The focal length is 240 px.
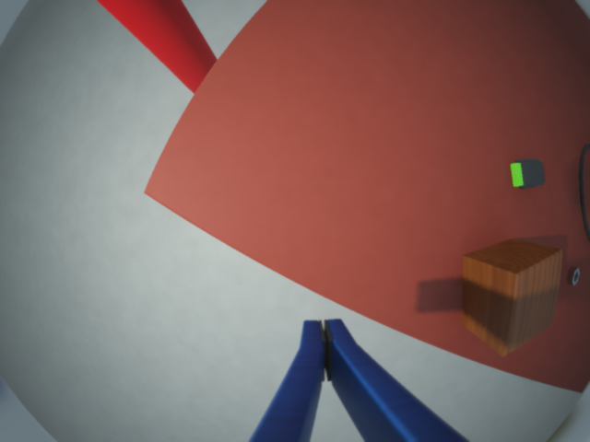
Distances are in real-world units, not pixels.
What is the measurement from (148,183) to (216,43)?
0.887m

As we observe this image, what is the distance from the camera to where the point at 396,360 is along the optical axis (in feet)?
2.596

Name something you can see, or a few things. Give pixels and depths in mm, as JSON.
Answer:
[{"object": "plug", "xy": [527, 173], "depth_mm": 131}, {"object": "cube", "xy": [510, 292], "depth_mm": 95}]

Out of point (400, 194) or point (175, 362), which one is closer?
point (400, 194)

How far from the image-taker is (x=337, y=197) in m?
0.146

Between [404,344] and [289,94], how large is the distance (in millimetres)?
954

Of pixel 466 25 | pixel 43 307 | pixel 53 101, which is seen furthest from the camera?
pixel 43 307

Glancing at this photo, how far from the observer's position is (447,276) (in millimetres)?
148

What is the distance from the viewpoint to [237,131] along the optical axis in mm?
144

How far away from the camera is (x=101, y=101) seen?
0.739m

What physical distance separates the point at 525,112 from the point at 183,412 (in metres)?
1.473

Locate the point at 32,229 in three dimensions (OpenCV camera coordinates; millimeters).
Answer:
(-1506, 50, 796)

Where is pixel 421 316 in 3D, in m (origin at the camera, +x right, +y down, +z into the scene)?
(0.093, 0.070, 0.150)

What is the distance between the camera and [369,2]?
13.3 centimetres

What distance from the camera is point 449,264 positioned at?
0.147 m

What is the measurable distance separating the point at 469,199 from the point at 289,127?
0.137 meters

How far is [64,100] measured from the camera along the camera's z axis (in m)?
0.739

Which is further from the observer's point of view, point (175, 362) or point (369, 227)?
point (175, 362)
